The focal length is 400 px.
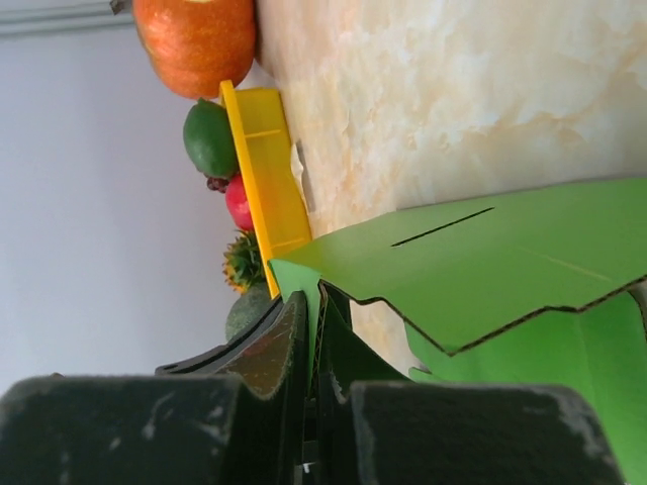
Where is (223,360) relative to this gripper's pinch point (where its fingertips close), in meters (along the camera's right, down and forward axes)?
(-0.047, 0.038, 0.051)

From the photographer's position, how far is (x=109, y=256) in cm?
69.9

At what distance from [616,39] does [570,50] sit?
1.3cm

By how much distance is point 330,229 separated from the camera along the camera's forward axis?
1.279 ft

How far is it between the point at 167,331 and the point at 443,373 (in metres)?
0.613

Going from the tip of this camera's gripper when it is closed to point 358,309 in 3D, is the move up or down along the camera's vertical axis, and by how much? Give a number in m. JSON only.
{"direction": "down", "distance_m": 0.039}

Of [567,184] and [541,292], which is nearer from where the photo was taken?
[541,292]

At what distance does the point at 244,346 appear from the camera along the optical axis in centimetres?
20.6

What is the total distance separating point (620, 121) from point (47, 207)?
796 mm

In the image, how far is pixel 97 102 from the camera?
69.5 cm

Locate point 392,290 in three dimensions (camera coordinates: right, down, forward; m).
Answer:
(0.018, 0.011, 0.101)

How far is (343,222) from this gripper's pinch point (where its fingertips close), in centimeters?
20.3

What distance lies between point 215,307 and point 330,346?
69.1 cm

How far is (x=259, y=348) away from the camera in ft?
0.299

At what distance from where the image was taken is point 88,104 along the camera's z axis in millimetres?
691

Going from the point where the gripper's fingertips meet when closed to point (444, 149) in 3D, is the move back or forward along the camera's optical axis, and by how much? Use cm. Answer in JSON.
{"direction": "forward", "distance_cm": 3.2}

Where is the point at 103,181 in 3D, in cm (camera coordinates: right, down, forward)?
(-39.0, -11.4, 69.7)

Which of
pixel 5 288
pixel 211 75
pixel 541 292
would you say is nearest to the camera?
pixel 541 292

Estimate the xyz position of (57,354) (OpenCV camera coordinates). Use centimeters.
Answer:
(-46.0, 18.7, 67.7)

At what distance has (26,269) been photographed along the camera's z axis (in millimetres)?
666

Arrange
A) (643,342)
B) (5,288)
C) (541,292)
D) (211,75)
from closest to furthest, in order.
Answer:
(541,292), (643,342), (211,75), (5,288)

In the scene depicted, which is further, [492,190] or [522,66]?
[492,190]

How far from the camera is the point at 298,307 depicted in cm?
12.2

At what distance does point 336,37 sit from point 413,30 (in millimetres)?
99

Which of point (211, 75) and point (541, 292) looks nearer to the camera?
point (541, 292)

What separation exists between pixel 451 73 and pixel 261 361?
141 mm

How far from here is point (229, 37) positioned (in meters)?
0.428
